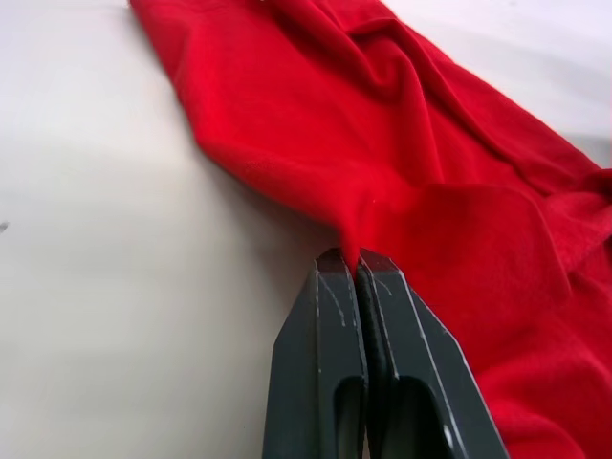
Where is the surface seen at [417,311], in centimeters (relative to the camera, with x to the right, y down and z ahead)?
(2.0, 1.5, 6.6)

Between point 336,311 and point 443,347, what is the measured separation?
0.018m

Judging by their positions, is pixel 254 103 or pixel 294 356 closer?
pixel 294 356

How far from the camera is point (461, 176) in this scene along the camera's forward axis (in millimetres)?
171

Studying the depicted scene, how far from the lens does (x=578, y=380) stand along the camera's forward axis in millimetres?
100

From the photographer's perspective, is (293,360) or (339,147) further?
(339,147)

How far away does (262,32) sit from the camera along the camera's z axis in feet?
0.631

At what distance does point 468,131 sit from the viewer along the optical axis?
0.194 m

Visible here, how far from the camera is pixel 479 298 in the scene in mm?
99

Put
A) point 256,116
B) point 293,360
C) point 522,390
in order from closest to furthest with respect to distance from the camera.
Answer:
point 293,360, point 522,390, point 256,116

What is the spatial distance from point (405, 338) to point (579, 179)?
17.8cm

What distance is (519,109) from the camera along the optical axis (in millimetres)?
207

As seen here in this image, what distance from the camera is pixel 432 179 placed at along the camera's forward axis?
0.157 metres

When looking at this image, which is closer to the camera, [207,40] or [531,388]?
[531,388]

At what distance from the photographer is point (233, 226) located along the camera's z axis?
0.448 feet

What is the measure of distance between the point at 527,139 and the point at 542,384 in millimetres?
143

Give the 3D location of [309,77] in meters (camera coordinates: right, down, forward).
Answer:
(0.002, -0.074, 0.185)

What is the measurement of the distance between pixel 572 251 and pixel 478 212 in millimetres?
43

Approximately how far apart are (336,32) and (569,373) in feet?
0.580

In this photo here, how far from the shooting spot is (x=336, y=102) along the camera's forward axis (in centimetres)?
18.1

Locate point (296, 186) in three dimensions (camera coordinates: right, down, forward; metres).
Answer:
(-0.003, -0.012, 0.106)

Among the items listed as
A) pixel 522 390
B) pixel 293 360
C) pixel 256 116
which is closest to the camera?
pixel 293 360

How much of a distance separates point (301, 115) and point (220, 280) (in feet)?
0.284
